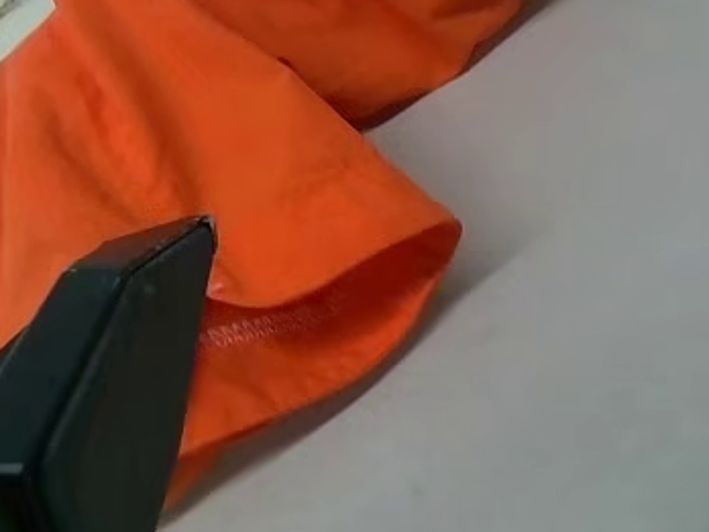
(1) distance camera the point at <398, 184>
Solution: approx. 20.8 cm
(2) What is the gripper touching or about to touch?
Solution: orange fabric
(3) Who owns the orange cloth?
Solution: The photo can't tell who owns the orange cloth.
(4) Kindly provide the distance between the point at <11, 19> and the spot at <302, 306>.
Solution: approx. 33.2 cm
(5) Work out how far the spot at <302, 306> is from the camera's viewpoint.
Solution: approx. 21.5 cm
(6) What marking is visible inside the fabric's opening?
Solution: a line of pale zigzag stitching
